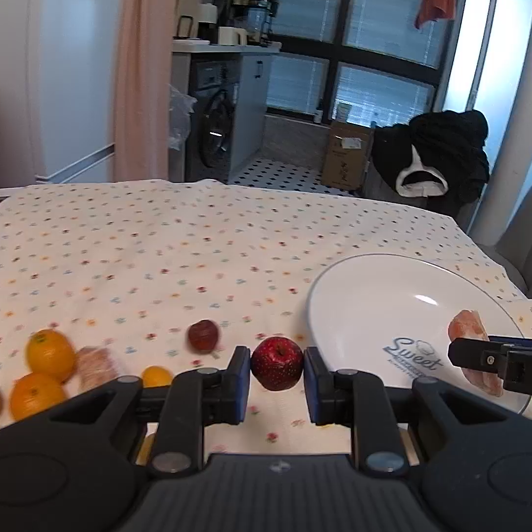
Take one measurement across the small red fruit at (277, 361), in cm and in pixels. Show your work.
Physical size ≈ 2.2 cm
Opposite edges: (277, 336), (277, 390)
Size in pixels = 390 − 336 = 54 px
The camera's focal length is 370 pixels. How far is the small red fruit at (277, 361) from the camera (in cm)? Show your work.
Distance from the camera = focal length × physical size ÷ size in pixels = 370 × 2.2 ÷ 54 = 15.1 cm
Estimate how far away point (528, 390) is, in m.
0.138
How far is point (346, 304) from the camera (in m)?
0.316
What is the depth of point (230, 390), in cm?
10.3
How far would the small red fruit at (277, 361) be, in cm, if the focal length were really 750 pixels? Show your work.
Distance from the camera = focal length × physical size ÷ size in pixels = 750 × 2.2 ÷ 54 = 30.6 cm
